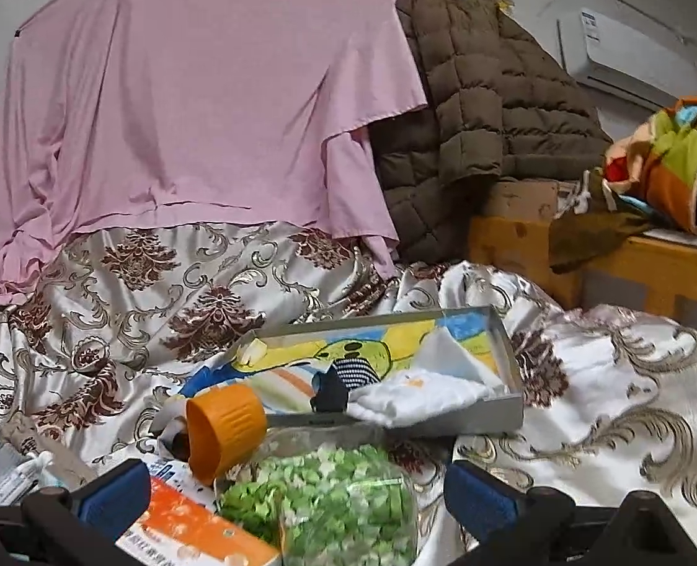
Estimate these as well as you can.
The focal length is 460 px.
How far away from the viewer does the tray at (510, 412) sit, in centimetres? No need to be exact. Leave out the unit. 37
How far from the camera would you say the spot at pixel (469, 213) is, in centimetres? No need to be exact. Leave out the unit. 92
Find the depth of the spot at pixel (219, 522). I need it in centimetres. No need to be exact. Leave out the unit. 26
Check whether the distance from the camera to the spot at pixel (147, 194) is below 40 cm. No.
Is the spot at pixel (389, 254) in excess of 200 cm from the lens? No.
